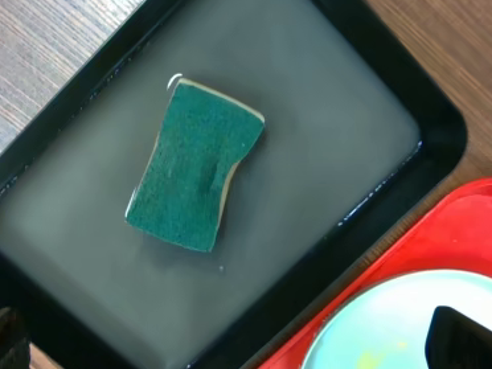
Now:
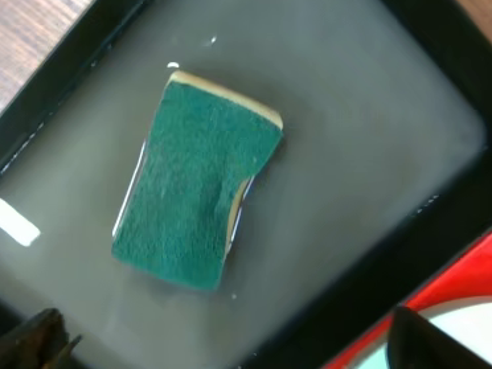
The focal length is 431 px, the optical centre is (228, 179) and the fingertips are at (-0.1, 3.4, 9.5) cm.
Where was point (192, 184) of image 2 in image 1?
[193, 164]
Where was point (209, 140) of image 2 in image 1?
[208, 129]
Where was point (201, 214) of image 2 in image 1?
[200, 190]
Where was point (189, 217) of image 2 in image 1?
[191, 191]
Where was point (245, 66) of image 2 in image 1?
[235, 77]
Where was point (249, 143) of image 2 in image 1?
[239, 132]
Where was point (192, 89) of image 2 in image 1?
[196, 89]
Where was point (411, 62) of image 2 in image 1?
[362, 78]
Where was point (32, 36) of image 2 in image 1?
[67, 48]
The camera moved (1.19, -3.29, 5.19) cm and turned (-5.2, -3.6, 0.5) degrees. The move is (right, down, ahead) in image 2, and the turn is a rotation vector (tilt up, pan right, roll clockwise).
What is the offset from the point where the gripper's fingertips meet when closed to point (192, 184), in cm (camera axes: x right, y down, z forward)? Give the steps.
In image 1: (193, 164)
Lens distortion: small
Without the rotation = (193, 164) rotated by (5.2, 3.6, -0.5) degrees = (220, 125)
Disparity in y = 125 - 184 = -59 px
Pixels from centre = 125 - 179 = -54 px
Depth = (focal length · move down - pixels from centre · move ahead) / disparity = (431 · (-3.29) - (-54) · 5.19) / (-59) = (-1417.99 - (-280.26)) / (-59) = -1137.73 / (-59) = 19.3 cm
Right of the camera = (x - centre x) · depth / focal length = (192 - 228) · 19.3 / 431 = -1.6 cm
Down from the camera = (y - centre y) · depth / focal length = (184 - 179) · 19.3 / 431 = 0.2 cm
From the fingertips = (right, down, depth) - fingertips = (-1.6, 0.2, 19.3) - (-0.1, 3.4, 9.5) = (-1.5, -3.2, 9.8) cm
Between the fingers? no
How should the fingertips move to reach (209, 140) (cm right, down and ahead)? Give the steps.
In image 1: (208, 129)
Lens distortion: small
Without the rotation = (208, 129) rotated by (5.2, 3.6, -0.5) degrees = (234, 89)
Disparity in y = 89 - 140 = -51 px
Pixels from centre = 89 - 179 = -90 px
Depth = (focal length · move down - pixels from centre · move ahead) / disparity = (431 · (-3.29) - (-90) · 5.19) / (-51) = (-1417.99 - (-467.1)) / (-51) = -950.89 / (-51) = 18.6 cm
Right of the camera = (x - centre x) · depth / focal length = (209 - 228) · 18.6 / 431 = -0.8 cm
Down from the camera = (y - centre y) · depth / focal length = (140 - 179) · 18.6 / 431 = -1.7 cm
From the fingertips = (right, down, depth) - fingertips = (-0.8, -1.7, 18.6) - (-0.1, 3.4, 9.5) = (-0.7, -5.1, 9.1) cm
Between the fingers? no
